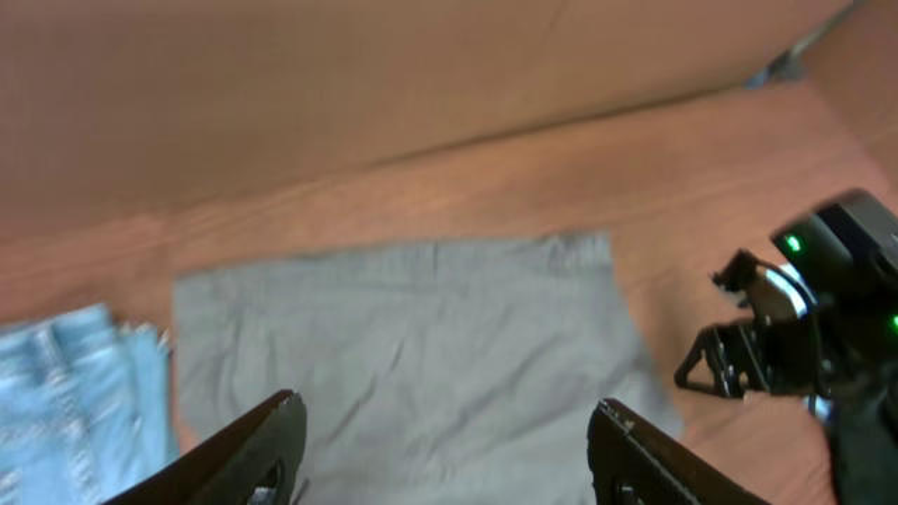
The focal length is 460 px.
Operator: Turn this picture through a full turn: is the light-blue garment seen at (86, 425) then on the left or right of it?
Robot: Left
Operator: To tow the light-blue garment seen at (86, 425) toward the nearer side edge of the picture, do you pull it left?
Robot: Yes
